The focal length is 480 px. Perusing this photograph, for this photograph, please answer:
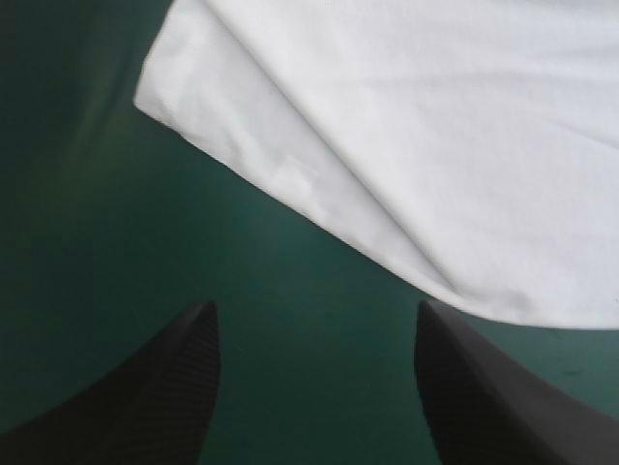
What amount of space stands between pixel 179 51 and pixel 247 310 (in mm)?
143

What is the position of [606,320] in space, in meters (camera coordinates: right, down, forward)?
(0.147, 0.054, 0.238)

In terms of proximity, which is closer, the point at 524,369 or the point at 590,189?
the point at 524,369

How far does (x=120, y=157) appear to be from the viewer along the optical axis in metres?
0.262

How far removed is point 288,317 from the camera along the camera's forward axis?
256 mm

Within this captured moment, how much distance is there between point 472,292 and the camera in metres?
0.244

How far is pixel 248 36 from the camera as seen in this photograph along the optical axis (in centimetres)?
24.9

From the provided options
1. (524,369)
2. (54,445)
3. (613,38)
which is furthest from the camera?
(613,38)

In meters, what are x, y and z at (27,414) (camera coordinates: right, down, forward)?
(-0.162, 0.118, 0.278)

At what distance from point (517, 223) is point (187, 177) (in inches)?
6.81

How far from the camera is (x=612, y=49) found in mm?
228

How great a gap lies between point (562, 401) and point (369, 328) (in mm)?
179

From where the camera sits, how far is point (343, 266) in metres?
0.251

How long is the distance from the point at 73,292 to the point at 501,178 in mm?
237

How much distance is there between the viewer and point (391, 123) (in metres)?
0.242

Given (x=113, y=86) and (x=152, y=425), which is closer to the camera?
(x=152, y=425)

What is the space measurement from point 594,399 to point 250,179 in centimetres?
20.7

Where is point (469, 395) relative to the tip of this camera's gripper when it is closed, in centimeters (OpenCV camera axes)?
(2.8, 0.1, -3.6)

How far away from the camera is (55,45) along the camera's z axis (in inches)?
10.33

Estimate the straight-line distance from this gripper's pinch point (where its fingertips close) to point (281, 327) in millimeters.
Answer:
139

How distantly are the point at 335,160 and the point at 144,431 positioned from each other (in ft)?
0.616

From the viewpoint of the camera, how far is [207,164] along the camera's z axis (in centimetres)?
25.7

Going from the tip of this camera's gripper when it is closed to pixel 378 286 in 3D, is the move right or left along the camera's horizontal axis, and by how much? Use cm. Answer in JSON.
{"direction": "right", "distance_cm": 3.5}

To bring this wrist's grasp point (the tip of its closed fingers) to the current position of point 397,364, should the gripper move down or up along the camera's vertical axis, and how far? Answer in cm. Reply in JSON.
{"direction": "down", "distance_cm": 4.9}

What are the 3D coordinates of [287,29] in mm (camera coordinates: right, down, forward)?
(-11, -92, 245)

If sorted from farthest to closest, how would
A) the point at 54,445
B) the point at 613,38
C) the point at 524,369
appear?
the point at 613,38 → the point at 524,369 → the point at 54,445

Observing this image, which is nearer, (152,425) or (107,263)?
(152,425)
